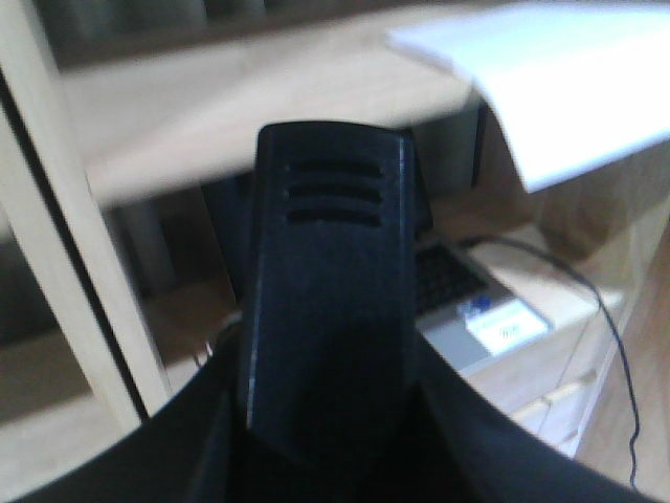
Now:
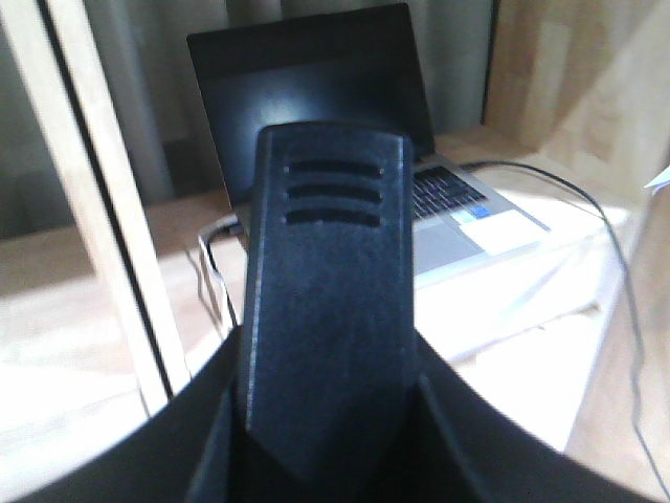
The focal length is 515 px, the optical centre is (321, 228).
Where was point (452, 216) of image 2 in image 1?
[455, 308]
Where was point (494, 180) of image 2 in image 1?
[492, 258]
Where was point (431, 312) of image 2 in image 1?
hidden
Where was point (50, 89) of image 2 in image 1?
[77, 308]
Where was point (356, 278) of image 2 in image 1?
moved
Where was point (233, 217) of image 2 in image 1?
[239, 314]
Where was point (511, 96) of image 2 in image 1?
[504, 165]
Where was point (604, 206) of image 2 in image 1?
[600, 288]
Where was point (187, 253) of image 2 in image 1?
[196, 358]
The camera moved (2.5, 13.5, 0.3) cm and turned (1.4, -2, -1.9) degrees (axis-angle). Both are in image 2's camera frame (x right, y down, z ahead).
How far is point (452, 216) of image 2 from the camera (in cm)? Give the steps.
Match in image 1: (455, 308)
Lens distortion: small
Without the rotation = (455, 308) rotated by (-1.4, 2, 1.9) degrees = (472, 327)
Parallax in y = 327 - 216 = 111 px
Pixels from centre = 327 - 228 = 99 px
Depth = (focal length * move down - pixels from centre * move ahead) / parallax = (515 * 13.5 - 99 * 0.3) / 111 = (6952.5 - 29.7) / 111 = 6922.8 / 111 = 62.4 cm
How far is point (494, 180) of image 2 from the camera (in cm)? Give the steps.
Match in image 1: (492, 258)
Lens distortion: small
Without the rotation = (492, 258) rotated by (-1.4, 2, 1.9) degrees = (511, 277)
Parallax in y = 277 - 180 = 97 px
Pixels from centre = 277 - 228 = 49 px
Depth = (focal length * move down - pixels from centre * move ahead) / parallax = (515 * 13.5 - 49 * 0.3) / 97 = (6952.5 - 14.7) / 97 = 6937.8 / 97 = 71.5 cm
